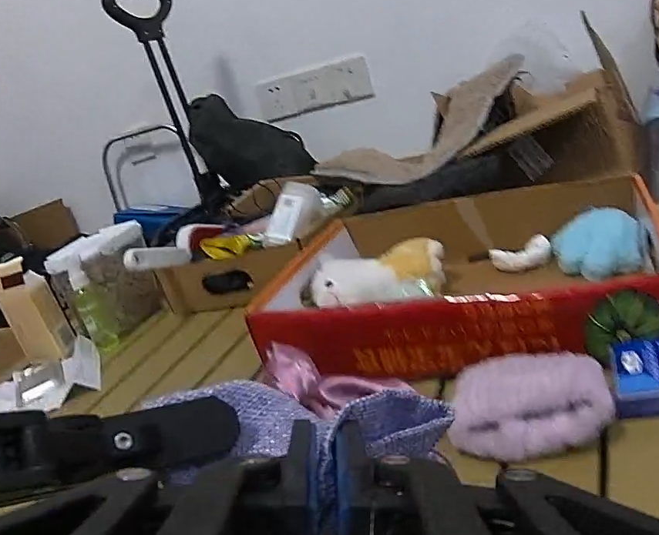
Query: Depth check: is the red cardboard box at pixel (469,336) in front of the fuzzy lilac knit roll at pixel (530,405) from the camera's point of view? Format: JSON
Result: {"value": false}
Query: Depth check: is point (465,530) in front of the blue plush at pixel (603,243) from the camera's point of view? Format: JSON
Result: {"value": true}
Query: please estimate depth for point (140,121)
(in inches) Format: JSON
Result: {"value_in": 53.5}
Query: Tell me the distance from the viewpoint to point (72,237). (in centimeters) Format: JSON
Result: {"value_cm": 157.2}
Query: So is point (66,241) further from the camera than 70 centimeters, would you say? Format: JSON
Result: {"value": true}
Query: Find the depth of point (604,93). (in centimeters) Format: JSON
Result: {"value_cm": 65.0}
